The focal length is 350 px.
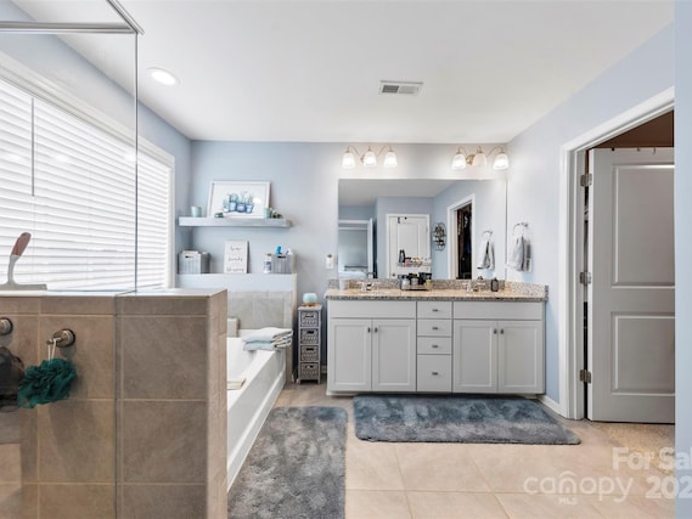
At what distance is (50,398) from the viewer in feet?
3.12

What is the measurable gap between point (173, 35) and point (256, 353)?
2.13 m

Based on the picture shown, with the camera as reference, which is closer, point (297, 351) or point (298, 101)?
point (298, 101)

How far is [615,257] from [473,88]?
1551 millimetres

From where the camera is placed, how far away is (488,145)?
138 inches

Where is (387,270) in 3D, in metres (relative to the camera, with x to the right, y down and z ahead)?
(0.40, 0.11, 3.43)

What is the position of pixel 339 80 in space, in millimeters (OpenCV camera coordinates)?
(-39, -1153, 2284)

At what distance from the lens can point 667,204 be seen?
2.46 m

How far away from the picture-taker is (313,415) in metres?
2.52

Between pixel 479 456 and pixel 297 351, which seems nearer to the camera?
pixel 479 456

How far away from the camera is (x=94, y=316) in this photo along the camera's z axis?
98cm

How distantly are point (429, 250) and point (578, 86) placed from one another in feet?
5.49

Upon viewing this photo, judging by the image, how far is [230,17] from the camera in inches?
67.7

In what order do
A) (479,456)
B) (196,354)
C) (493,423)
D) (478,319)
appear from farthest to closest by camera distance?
(478,319), (493,423), (479,456), (196,354)

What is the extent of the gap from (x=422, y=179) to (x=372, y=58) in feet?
5.17

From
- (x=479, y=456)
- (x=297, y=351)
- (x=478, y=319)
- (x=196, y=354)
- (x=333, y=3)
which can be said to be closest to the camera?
(x=196, y=354)

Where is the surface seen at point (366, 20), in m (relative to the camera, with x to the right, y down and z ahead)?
(0.10, -1.16, 1.72)

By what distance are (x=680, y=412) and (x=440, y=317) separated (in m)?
1.90

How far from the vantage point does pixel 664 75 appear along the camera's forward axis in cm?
179

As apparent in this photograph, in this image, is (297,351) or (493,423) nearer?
(493,423)

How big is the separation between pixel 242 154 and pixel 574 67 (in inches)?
108

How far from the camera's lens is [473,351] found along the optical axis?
287 centimetres

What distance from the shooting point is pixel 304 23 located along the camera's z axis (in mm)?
1752
